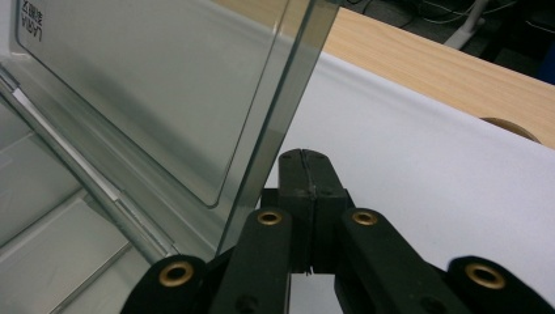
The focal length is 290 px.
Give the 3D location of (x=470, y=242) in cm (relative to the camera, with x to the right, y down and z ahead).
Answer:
(8.8, 3.9, 12.9)

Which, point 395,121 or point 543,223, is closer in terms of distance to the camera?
point 543,223

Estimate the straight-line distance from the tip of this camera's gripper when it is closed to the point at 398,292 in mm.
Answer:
67

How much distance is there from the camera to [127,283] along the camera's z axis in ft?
0.399

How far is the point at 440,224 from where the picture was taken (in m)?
0.134

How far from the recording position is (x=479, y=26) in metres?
1.311

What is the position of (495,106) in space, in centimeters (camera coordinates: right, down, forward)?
(16.2, -3.7, 20.9)

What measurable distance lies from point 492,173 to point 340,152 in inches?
3.12

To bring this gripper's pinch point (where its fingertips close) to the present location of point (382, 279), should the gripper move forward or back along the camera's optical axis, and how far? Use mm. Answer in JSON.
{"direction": "back", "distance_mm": 60}

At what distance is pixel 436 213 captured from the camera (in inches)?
5.42

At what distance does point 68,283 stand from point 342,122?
15.7 cm

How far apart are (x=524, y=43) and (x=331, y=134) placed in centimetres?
88.8

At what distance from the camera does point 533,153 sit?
0.505ft

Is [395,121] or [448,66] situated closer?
[395,121]

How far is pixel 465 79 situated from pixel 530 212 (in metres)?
0.131

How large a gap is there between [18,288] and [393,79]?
251mm

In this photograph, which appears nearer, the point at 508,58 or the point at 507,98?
the point at 507,98

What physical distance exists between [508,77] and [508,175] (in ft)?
0.410

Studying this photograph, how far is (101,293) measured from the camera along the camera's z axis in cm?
12.0

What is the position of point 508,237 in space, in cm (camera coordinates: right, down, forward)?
(10.6, 3.7, 13.0)

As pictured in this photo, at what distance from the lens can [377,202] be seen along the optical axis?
14.2cm

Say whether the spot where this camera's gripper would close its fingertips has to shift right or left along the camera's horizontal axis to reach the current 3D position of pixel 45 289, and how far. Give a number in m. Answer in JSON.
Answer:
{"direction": "left", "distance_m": 0.098}

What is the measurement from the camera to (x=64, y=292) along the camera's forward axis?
117 mm

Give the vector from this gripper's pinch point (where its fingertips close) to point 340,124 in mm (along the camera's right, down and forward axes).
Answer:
(30, -26, 60)

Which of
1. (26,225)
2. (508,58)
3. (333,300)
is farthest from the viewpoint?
(508,58)

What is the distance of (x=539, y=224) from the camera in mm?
132

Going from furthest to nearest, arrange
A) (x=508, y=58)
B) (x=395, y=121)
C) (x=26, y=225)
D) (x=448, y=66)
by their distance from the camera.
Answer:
(x=508, y=58)
(x=448, y=66)
(x=395, y=121)
(x=26, y=225)
